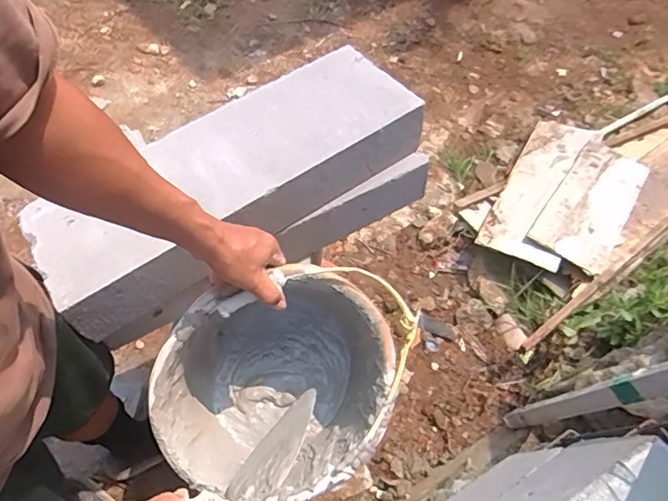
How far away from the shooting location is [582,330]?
3.914 ft

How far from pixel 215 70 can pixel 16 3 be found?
1501 millimetres

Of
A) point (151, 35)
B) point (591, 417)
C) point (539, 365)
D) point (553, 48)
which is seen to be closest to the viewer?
point (591, 417)

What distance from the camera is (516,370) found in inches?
45.79

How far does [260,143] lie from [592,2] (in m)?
2.10

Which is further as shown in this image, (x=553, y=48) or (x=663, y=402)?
(x=553, y=48)

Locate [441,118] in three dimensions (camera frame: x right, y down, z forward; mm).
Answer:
(358, -444, 1662)

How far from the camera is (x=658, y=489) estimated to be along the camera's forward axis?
0.51 m

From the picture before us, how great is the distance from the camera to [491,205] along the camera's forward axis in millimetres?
1389

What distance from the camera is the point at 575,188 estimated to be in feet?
4.59

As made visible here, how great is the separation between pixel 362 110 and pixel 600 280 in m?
0.80

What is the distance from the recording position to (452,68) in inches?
71.72

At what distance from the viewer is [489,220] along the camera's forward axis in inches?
52.46

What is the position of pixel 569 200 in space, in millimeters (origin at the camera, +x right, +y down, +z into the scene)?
(639, -135, 1363)

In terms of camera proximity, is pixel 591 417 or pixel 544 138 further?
pixel 544 138

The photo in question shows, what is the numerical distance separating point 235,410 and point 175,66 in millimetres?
1413

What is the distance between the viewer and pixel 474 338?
4.001 feet

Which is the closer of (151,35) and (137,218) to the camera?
(137,218)

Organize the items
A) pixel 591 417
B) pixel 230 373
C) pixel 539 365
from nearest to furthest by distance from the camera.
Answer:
1. pixel 230 373
2. pixel 591 417
3. pixel 539 365

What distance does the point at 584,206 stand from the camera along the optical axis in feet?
4.43

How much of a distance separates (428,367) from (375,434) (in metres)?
0.66

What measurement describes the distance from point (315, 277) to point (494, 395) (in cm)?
75.5

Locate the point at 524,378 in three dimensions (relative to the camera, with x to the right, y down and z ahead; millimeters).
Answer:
(438, 295, 1149)
